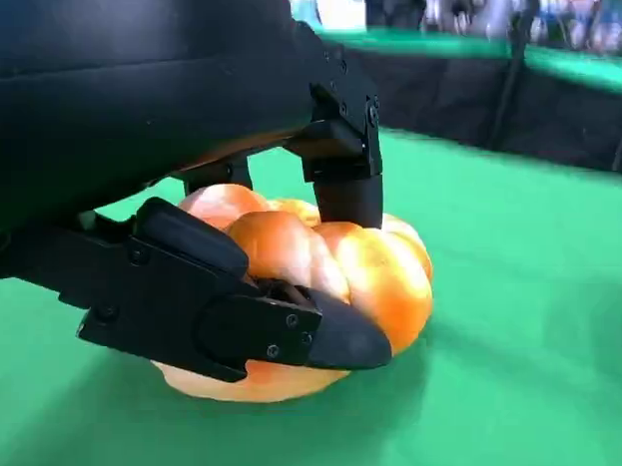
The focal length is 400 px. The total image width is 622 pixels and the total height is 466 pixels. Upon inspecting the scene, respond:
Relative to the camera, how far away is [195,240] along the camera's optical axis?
0.085 meters

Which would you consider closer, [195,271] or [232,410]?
[195,271]

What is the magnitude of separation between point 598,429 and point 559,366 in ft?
0.098

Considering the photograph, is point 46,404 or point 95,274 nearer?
point 95,274

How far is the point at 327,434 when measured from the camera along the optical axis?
130 mm

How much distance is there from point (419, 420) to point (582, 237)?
8.56 inches

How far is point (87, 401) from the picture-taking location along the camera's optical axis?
13.9 centimetres

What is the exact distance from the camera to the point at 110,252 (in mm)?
76

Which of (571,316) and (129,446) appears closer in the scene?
(129,446)

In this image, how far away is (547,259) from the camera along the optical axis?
24.3cm

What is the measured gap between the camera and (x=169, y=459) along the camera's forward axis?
0.121 m

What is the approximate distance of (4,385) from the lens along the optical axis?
14.3cm

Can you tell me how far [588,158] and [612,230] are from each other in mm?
621

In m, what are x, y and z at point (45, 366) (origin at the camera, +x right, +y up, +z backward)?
(-0.102, -0.052, -0.152)

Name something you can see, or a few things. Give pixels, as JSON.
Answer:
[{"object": "bread", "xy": [345, 265]}]

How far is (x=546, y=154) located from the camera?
0.820m

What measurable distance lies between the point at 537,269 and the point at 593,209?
14.6 centimetres

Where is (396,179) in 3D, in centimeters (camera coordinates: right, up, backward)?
(8.1, 5.1, -37.0)
